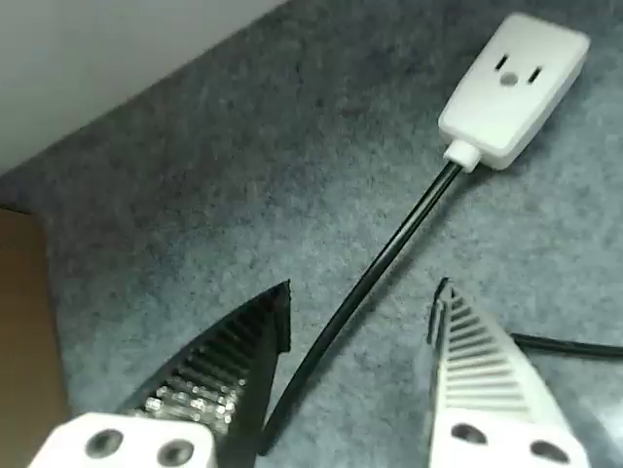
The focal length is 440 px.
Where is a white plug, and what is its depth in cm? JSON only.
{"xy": [522, 73], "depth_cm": 15.0}
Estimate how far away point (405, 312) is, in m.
0.165
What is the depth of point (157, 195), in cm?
22.6
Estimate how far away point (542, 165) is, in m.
0.160
